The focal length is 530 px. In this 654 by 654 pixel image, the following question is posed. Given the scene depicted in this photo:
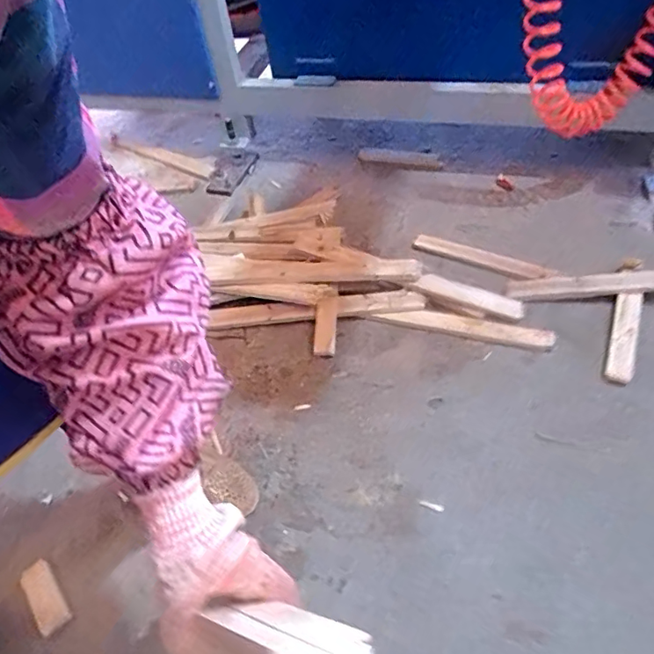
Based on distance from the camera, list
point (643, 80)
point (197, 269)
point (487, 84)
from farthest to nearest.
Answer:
point (487, 84) > point (643, 80) > point (197, 269)

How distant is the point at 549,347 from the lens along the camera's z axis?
0.98 metres

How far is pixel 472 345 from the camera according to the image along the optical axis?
1.01m

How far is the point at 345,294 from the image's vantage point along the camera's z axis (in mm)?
1072

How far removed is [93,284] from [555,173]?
121.8cm

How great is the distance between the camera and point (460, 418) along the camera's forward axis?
3.032ft

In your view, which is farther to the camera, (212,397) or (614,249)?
(614,249)

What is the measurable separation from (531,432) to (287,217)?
69.9 centimetres

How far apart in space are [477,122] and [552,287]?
0.46m

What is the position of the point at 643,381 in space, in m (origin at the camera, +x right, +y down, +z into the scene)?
(0.548, 0.094, 0.916)

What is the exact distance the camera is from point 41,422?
18.69 inches

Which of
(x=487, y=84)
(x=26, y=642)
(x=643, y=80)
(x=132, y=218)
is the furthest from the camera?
(x=487, y=84)

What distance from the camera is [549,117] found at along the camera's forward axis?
1.11m

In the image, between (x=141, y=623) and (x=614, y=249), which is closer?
(x=141, y=623)

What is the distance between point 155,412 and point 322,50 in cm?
117.6

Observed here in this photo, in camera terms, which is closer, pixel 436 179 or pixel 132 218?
pixel 132 218

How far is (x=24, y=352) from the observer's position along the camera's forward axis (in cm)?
35.6

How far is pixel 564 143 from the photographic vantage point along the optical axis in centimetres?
120.5

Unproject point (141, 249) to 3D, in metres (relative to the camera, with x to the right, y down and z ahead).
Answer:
(-0.116, -0.049, 0.331)

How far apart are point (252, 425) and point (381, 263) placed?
42.1cm

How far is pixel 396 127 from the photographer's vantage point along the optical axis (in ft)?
4.59

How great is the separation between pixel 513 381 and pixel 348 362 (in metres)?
0.30

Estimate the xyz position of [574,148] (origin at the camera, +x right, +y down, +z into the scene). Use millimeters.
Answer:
(570, -412, 1217)
